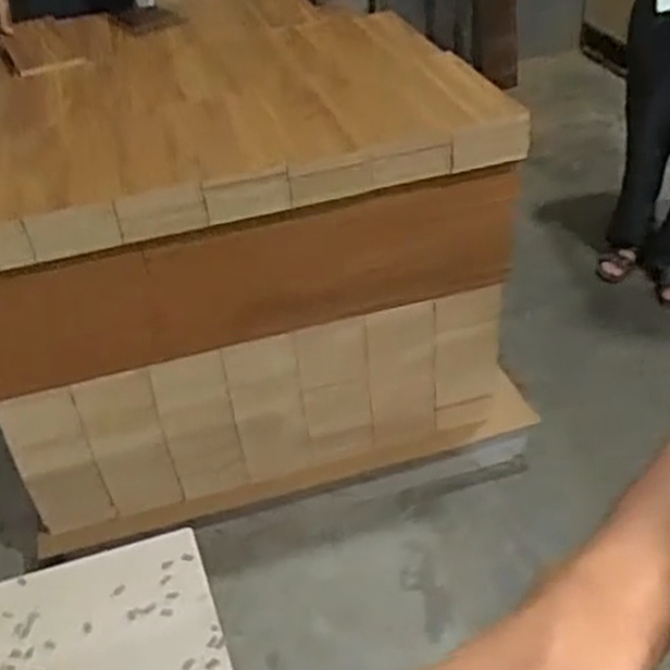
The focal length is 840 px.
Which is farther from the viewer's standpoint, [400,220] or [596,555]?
[400,220]

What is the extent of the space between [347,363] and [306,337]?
0.129 meters

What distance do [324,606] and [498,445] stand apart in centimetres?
59.5

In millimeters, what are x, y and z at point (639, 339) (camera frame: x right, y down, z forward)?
(879, 15, 2515)

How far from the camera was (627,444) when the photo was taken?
7.374 feet

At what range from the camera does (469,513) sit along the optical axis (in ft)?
6.477

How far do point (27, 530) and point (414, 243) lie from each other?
1.319 m

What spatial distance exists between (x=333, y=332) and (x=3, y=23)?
105.4 cm

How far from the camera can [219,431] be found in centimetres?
169.3

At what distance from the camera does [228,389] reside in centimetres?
164.4

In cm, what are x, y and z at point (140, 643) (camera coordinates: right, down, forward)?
(-22.6, 35.9, 96.1)

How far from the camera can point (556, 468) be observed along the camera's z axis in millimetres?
2086

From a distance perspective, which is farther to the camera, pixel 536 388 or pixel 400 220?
pixel 536 388

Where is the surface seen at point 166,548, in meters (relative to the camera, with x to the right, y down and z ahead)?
(-0.216, 0.275, 1.065)

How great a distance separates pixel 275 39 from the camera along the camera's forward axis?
176.0 cm

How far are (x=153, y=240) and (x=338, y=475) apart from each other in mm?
748

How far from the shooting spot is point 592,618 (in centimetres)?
29.2

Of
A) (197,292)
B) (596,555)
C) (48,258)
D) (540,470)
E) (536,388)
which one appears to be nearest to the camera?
(596,555)

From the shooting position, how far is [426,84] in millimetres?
1572

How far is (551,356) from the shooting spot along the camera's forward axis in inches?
94.14

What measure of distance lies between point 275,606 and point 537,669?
1486mm

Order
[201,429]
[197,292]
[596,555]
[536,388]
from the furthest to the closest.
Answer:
1. [536,388]
2. [201,429]
3. [197,292]
4. [596,555]

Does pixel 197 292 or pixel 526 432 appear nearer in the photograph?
pixel 197 292
